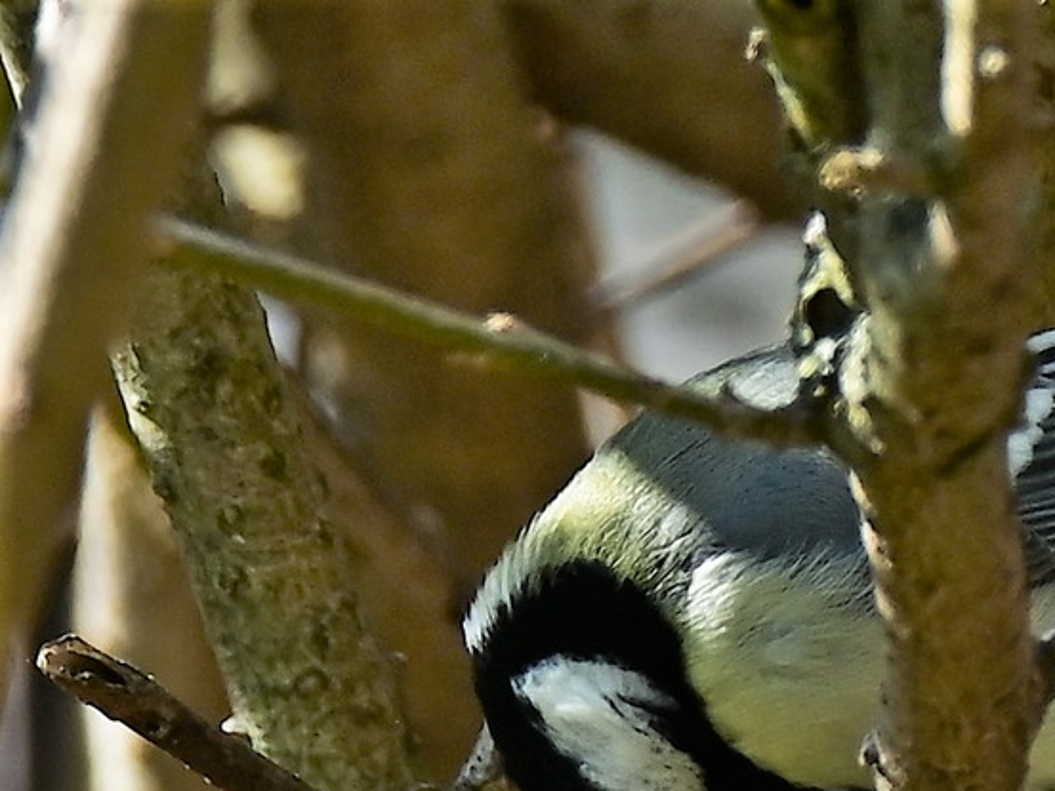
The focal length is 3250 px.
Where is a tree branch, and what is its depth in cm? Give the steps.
Pixel: (475, 332)
Edges: (161, 235), (819, 441)
Size in pixels = √((819 - 161)² + (441 - 235)²) = 689 px
True size ≈ 6.3 cm
Distance = focal length · true size / size in pixels = 3250 · 6.3 / 689 = 29.7 cm
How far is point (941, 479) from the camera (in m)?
0.308
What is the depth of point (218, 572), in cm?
41.7
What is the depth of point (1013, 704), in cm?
32.7
